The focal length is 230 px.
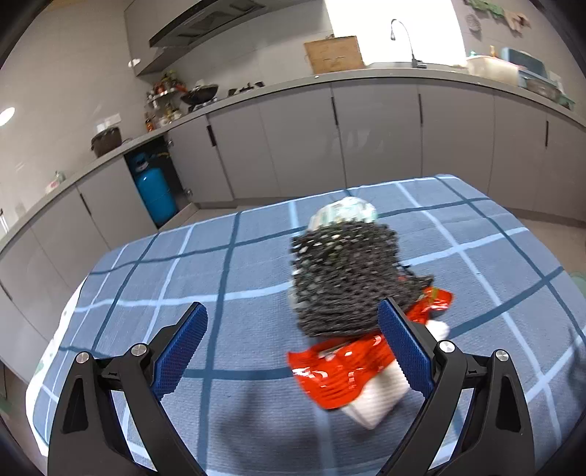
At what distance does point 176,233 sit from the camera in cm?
44.0

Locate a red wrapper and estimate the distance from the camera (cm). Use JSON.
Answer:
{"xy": [337, 370], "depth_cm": 15.2}

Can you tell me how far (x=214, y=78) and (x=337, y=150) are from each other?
1420 mm

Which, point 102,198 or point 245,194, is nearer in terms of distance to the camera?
point 102,198

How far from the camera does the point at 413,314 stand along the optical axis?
168 mm

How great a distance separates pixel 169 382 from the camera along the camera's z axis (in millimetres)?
62

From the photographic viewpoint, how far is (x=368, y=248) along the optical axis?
187 millimetres

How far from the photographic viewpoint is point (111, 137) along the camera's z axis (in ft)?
3.581

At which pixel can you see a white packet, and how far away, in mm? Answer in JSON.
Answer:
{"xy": [377, 399], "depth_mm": 127}

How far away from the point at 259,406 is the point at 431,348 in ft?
0.509

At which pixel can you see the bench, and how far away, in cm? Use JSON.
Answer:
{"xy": [154, 264], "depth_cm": 36.1}

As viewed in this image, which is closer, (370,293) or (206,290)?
(370,293)

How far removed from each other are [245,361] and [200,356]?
5.3 cm

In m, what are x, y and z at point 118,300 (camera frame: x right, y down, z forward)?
(-0.292, 0.102, 0.294)

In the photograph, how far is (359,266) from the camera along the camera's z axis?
0.586 feet

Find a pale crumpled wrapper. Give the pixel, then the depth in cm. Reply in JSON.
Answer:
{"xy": [344, 212], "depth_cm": 24.4}

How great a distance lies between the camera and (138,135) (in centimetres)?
161.0

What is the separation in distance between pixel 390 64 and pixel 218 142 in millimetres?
1313

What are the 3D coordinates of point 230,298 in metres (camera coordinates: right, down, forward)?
(-0.073, 0.072, 0.264)

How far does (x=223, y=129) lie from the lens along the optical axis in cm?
126.7

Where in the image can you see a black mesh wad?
(344, 278)

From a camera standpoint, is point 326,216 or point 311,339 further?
point 326,216
